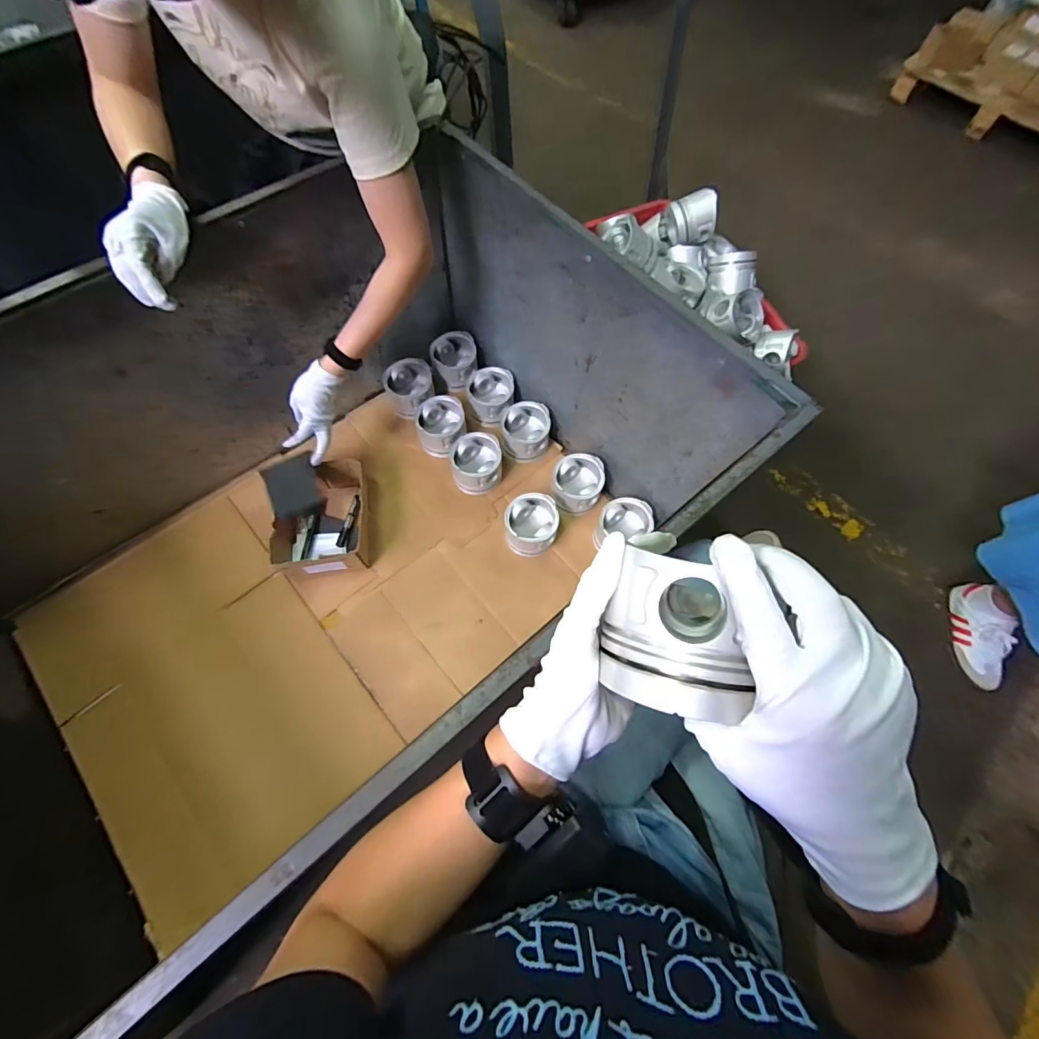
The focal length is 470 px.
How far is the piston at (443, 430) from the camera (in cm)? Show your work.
Edges: (440, 394), (440, 457)
Actual size ≈ 13.9 cm
Apparent size = 457 − 394 = 63 px
Depth = focal length × actual size ÷ apparent size = 470 × 13.9 ÷ 63 = 103.7 cm
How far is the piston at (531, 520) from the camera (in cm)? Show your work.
Edges: (531, 492), (531, 556)
Actual size ≈ 12.6 cm
Apparent size = 556 − 492 = 64 px
Depth = focal length × actual size ÷ apparent size = 470 × 12.6 ÷ 64 = 92.5 cm
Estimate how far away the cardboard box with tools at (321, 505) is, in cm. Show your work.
Edges: (306, 452), (306, 571)
Actual size ≈ 23.6 cm
Apparent size = 571 − 452 = 119 px
Depth = focal length × actual size ÷ apparent size = 470 × 23.6 ÷ 119 = 93.2 cm
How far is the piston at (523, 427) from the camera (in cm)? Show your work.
Edges: (525, 401), (525, 462)
Actual size ≈ 13.2 cm
Apparent size = 462 − 401 = 61 px
Depth = focal length × actual size ÷ apparent size = 470 × 13.2 ÷ 61 = 101.7 cm
